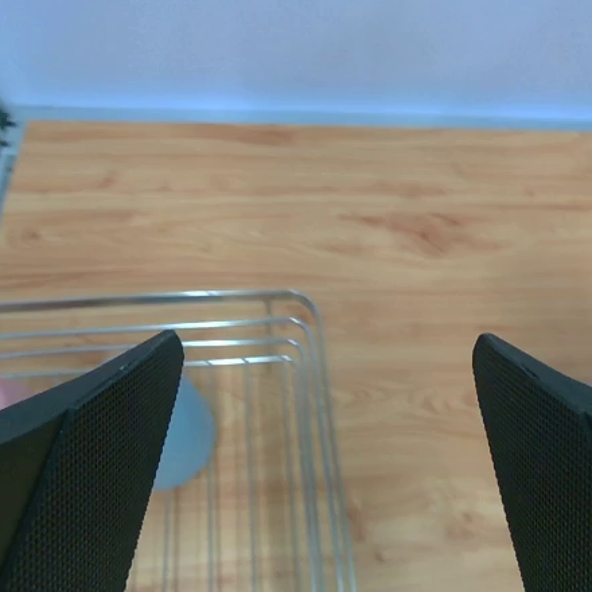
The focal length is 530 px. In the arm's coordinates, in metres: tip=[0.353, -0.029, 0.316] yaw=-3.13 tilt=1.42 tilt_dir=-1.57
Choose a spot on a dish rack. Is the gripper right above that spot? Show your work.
Dish rack: at (260, 521)
Where the gripper would land: (295, 503)
Gap right in the image ≈ -0.025 m
Gap up in the image ≈ -0.013 m
Image right, in the arm's axes = (cos(yaw), sin(yaw)) = (cos(-3.13), sin(-3.13)) = (-1.000, -0.012)
Image up, in the arm's axes = (-sin(yaw), cos(yaw)) = (0.012, -1.000)
Move = gap right × image right + gap up × image up = -0.025 × (-1.000, -0.012) + (-0.013) × (0.012, -1.000) = (0.025, 0.013) m
Target = tip + move = (0.353, -0.029) + (0.025, 0.013) = (0.378, -0.016) m
Distance to move = √(0.025² + 0.013²) = 0.028 m
Lined up (within 0.02 m)? 0.028 ≥ 0.02, so no
